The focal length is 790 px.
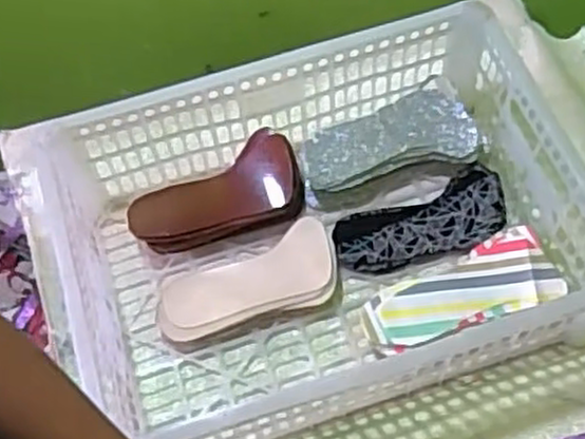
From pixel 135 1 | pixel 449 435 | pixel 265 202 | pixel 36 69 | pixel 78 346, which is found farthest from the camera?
pixel 36 69

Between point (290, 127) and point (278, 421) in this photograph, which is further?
point (290, 127)

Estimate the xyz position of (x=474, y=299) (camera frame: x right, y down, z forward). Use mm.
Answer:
(165, 72, 717)

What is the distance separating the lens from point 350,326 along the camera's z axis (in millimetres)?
746

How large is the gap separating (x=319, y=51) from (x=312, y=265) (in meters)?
0.200

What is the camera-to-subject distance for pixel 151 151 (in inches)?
31.09

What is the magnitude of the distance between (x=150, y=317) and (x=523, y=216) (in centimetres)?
38.0

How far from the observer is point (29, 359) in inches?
17.93

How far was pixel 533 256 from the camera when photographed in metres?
0.720

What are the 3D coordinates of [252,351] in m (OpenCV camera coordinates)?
(-0.037, 0.124, 0.741)

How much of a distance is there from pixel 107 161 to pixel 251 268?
18.3 centimetres

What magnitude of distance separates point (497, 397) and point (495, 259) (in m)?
0.124

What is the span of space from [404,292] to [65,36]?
83.0cm

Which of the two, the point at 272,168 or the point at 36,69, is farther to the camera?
the point at 36,69

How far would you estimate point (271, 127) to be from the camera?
79.1cm

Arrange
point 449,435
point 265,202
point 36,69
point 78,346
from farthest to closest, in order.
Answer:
point 36,69
point 265,202
point 449,435
point 78,346

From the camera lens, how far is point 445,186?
0.806 meters

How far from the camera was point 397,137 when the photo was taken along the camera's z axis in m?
0.777

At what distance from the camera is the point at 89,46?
130.8 cm

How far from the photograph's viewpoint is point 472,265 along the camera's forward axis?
73.1 cm

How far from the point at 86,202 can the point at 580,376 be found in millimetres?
489

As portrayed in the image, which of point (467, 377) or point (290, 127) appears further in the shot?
point (290, 127)

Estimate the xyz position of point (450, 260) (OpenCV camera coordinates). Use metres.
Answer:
(0.150, 0.039, 0.753)
